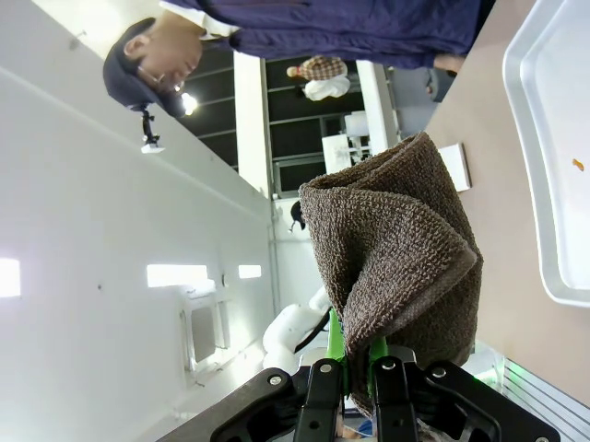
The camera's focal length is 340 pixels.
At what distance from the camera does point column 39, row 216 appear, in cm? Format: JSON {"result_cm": 148}
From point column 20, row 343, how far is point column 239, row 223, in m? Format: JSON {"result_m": 3.66}
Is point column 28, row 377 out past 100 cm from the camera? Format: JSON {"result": true}
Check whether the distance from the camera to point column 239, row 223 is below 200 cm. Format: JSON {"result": false}
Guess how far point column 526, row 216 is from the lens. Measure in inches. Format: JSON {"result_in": 17}
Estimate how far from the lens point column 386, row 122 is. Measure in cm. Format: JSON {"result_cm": 189}
